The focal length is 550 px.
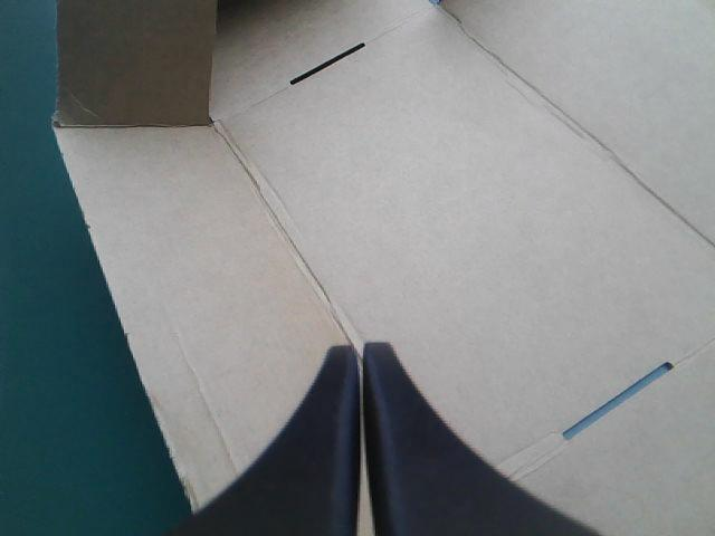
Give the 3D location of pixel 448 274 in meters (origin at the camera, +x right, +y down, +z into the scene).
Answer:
(0.049, 0.017, 0.282)

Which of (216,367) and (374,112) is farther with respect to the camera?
(374,112)

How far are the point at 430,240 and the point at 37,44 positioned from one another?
0.339m

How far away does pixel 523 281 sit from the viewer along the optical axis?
27.4 cm

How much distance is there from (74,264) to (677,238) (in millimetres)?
323

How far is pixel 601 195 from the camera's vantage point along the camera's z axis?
291 millimetres

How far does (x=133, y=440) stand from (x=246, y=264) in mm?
99

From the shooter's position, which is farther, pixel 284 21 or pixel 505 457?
pixel 284 21

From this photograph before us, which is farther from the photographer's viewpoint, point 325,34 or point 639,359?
point 325,34

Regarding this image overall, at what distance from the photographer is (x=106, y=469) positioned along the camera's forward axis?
262mm

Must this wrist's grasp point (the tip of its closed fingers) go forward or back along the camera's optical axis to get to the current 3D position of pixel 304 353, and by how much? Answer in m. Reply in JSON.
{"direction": "forward", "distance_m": 0.141}

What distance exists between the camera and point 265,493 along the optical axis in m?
0.067

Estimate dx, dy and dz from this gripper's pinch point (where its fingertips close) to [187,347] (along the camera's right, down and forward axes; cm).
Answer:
(-7.6, 1.7, 12.8)

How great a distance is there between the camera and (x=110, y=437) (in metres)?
0.270

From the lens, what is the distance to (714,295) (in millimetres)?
260

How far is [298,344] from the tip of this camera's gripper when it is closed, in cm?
14.7

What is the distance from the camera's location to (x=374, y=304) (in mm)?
279

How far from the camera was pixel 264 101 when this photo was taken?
36.0cm

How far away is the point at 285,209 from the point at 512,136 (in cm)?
13.6

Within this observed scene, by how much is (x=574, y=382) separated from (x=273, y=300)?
0.146 meters

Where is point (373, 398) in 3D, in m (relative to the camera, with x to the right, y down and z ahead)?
(0.003, 0.026, 0.092)

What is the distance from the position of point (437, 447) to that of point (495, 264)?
213mm

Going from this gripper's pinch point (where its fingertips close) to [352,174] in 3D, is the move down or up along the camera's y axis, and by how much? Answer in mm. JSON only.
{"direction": "up", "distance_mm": 70}

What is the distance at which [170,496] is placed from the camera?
0.253 metres

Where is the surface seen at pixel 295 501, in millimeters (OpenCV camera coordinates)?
(-7, 30, 64)
